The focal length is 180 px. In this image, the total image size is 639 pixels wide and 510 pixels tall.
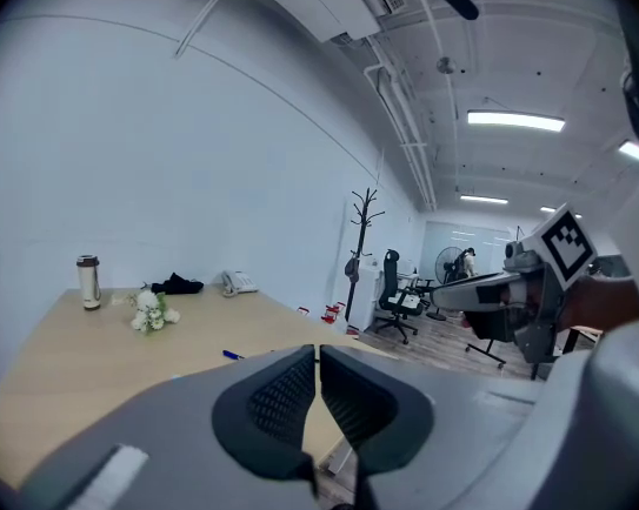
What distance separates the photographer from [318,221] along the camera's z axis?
1.659m

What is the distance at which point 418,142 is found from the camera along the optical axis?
2.355m

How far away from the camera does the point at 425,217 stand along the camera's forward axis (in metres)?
4.908

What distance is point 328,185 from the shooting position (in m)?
1.720

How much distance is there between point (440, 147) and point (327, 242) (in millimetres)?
4022

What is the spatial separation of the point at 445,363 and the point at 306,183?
2.485 m

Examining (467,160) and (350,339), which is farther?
(467,160)

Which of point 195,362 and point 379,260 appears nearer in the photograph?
point 195,362

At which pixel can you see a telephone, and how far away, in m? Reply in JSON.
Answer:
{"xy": [238, 282], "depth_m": 0.928}

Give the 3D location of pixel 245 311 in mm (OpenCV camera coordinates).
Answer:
(-314, 240, 695)

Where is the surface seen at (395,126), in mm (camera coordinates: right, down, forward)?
(1083, -1854, 2115)

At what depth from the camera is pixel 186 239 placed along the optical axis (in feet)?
2.671

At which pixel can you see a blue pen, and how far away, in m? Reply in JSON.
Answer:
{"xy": [232, 355], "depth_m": 0.401}

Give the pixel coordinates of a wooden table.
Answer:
(78, 357)

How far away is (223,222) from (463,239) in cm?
561.7

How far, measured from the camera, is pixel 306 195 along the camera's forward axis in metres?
1.496

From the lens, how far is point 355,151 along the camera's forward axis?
203.8cm

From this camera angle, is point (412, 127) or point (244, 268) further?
point (412, 127)

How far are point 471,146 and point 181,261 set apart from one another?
5124 millimetres

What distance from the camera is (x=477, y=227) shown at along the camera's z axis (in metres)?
4.011

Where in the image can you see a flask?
[90, 282]
